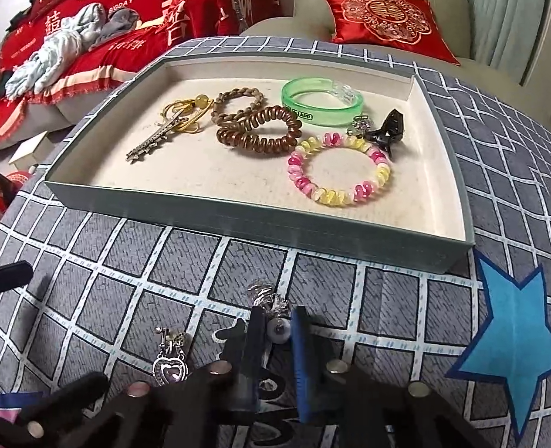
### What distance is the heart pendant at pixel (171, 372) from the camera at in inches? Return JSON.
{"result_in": 4.3}

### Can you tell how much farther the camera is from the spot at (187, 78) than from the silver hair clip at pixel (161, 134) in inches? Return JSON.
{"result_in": 3.1}

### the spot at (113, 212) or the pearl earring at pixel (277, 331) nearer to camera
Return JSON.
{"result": "pearl earring at pixel (277, 331)"}

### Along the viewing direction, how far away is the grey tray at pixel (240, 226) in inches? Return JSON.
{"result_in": 5.5}

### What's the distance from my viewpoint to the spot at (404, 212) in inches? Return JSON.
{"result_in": 6.3}

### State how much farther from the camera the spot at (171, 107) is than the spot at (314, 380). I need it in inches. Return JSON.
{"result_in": 6.6}

